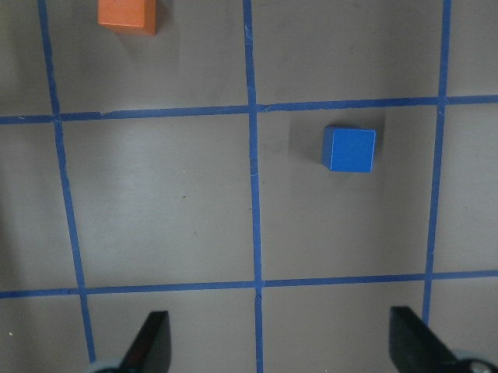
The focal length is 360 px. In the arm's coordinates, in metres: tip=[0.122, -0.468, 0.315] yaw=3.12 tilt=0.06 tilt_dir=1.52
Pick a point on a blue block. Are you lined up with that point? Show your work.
Blue block: at (348, 147)
Going straight down, the gripper lands at: (260, 193)
Gap right in the image ≈ 0.101 m
Gap up in the image ≈ 0.062 m
Image right, in the arm's axes = (cos(yaw), sin(yaw)) = (cos(3.12), sin(3.12)) = (-1.000, 0.022)
Image up, in the arm's axes = (-sin(yaw), cos(yaw)) = (-0.022, -1.000)
Move = gap right * image right + gap up * image up = 0.101 * (-1.000, 0.022) + 0.062 * (-0.022, -1.000) = (-0.102, -0.060) m
Goal = tip + move = (0.122, -0.468) + (-0.102, -0.060) = (0.020, -0.528) m
Distance to move = sqrt((-0.102)^2 + (-0.060)^2) = 0.118 m
Lined up (within 0.02 m)? 0.118 >= 0.02, so no
